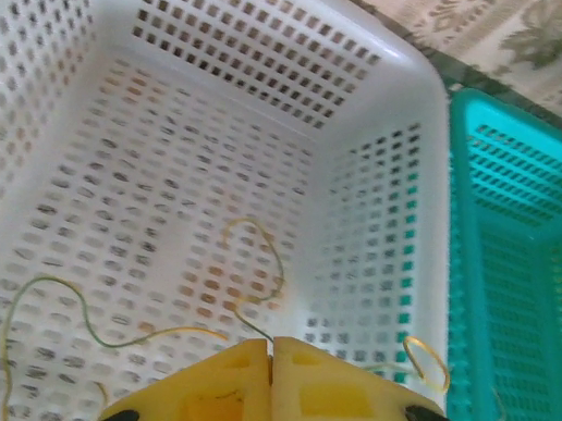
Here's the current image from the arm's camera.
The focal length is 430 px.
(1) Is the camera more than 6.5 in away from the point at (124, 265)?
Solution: yes
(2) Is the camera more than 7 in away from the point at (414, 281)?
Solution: yes
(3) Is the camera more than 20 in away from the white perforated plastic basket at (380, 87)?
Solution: no
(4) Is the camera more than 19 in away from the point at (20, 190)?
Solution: no
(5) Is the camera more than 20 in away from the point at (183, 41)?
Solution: no
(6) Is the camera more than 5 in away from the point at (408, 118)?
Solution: yes
